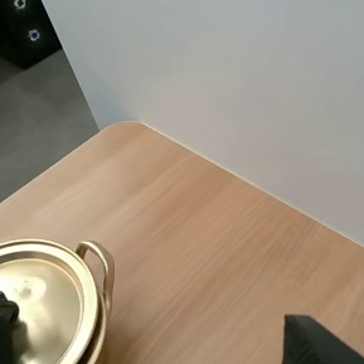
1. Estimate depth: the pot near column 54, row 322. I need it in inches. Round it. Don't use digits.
seventeen inches
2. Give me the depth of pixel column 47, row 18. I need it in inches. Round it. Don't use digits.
ninety-five inches
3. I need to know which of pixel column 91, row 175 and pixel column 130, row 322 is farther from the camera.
pixel column 91, row 175
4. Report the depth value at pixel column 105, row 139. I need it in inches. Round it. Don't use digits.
twenty-eight inches
